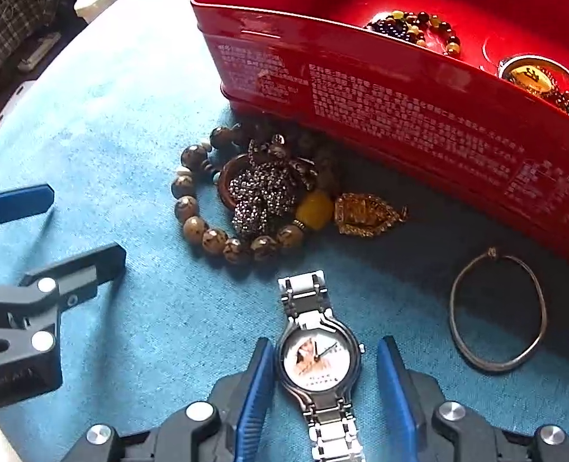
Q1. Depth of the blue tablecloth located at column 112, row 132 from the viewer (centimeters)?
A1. 18.6

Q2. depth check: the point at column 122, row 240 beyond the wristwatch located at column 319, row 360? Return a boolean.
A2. True

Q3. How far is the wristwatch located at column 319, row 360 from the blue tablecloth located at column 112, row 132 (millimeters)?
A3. 176

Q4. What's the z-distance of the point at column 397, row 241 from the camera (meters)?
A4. 0.129

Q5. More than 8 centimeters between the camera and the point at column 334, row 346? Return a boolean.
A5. True

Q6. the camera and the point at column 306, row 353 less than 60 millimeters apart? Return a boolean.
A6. False

